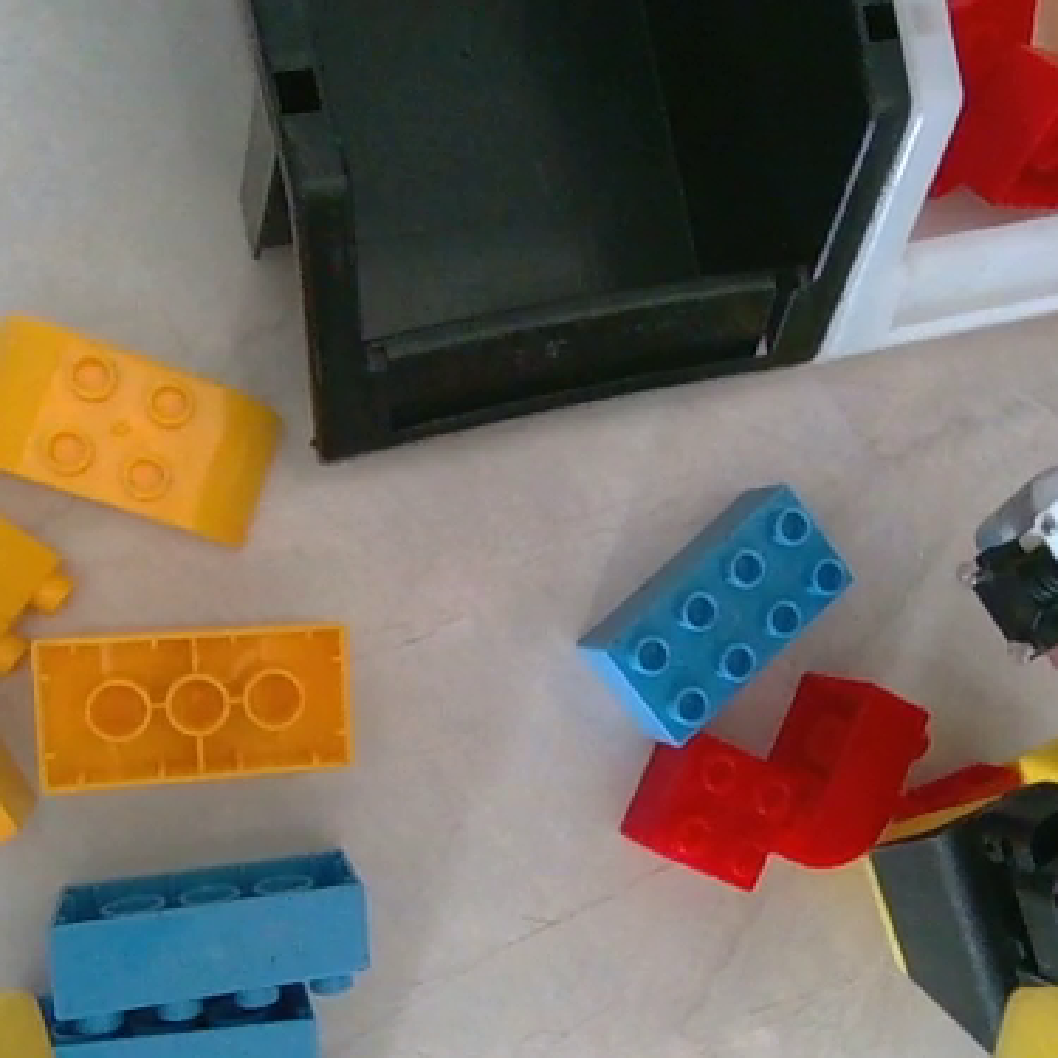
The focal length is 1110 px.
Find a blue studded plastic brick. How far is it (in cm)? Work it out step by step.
Location: (746, 585)
Opposite edges: (622, 701), (817, 525)
Span in pixels = √((817 − 622)² + (701 − 525)²) = 263 px
Actual span ≈ 6.4 cm
Depth = focal length × actual span / span in pixels = 1110 × 6.4 / 263 = 27.0 cm
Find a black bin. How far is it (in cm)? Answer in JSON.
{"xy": [565, 176], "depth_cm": 26.9}
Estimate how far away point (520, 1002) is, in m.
0.279
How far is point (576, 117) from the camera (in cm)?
27.0
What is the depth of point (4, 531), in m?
0.217
